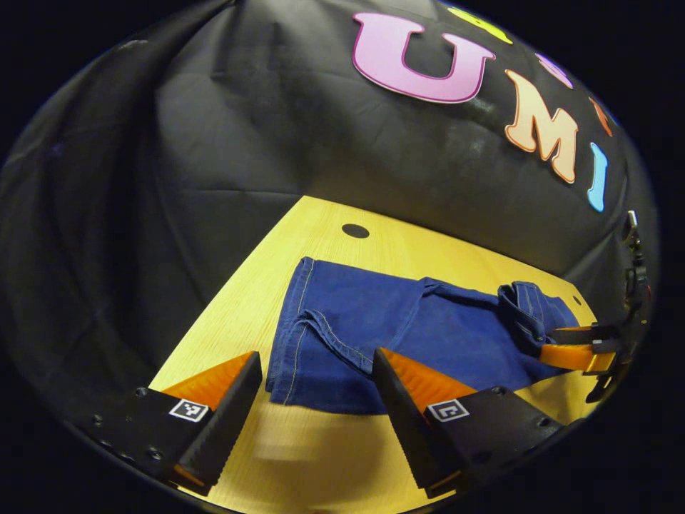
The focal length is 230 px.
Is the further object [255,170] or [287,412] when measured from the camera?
[255,170]

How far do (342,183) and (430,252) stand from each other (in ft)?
0.838

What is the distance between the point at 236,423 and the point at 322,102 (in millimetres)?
542

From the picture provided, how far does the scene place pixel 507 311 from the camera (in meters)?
0.274

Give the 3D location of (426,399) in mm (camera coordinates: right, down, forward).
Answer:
(40, 73, 80)

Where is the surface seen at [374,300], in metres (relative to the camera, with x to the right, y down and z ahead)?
(0.039, 0.059, 0.266)

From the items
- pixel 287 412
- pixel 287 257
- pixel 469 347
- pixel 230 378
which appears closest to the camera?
pixel 230 378

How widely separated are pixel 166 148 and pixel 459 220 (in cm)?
72.0

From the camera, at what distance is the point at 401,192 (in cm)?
49.1

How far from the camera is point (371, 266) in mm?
346

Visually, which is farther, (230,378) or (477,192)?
(477,192)

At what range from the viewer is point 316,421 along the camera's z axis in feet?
0.431

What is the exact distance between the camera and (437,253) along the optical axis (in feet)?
1.447

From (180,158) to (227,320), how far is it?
441 millimetres

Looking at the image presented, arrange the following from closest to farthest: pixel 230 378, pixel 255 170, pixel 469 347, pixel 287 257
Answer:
pixel 230 378 → pixel 469 347 → pixel 287 257 → pixel 255 170

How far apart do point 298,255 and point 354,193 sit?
26.3 centimetres

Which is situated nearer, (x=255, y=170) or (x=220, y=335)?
(x=220, y=335)

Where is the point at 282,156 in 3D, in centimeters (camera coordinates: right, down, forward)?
(-12.7, -25.1, 44.3)

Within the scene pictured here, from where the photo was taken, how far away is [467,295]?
0.291m

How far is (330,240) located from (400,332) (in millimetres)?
215

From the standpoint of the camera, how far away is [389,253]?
0.392 metres

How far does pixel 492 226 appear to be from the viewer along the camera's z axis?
49.5 cm

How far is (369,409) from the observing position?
0.479 ft
